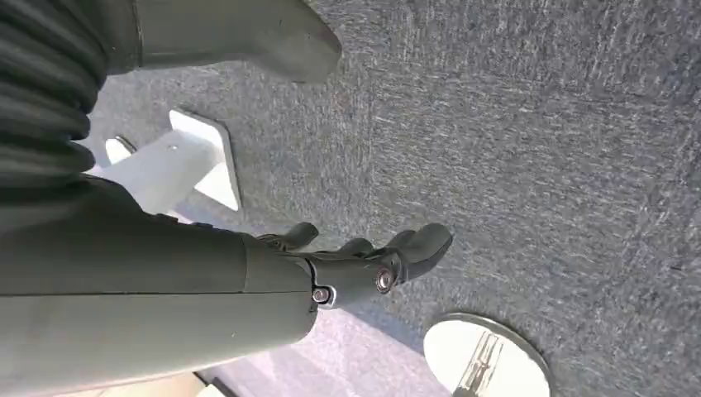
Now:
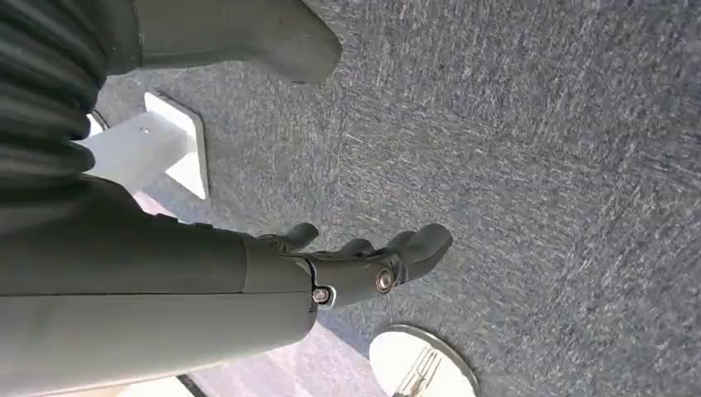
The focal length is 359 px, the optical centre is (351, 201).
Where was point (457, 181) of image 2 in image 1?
[502, 147]
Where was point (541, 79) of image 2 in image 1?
[589, 16]
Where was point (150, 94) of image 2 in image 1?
[174, 112]
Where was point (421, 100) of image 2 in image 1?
[453, 66]
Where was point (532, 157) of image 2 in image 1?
[586, 106]
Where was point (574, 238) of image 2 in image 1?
[645, 189]
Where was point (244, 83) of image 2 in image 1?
[265, 83]
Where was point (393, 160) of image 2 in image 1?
[429, 137]
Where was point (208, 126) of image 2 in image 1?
[234, 133]
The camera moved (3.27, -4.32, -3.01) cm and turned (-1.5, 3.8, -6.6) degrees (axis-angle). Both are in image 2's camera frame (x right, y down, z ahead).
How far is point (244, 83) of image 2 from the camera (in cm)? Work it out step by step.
Match in image 1: (265, 83)
Lens distortion: small
Corrected for the turn = (265, 83) rotated by (1.5, -3.8, 6.6) degrees = (254, 60)
Shift in y = 60 − 83 = -23 px
Pixels from centre = 60 − 201 = -141 px
Depth = (focal length × move down − pixels from centre × move ahead) ÷ shift = (359 × (-4.32) − (-141) × (-3.01)) ÷ (-23) = (-1550.88 − 424.41) ÷ (-23) = -1975.29 ÷ (-23) = 85.9 cm
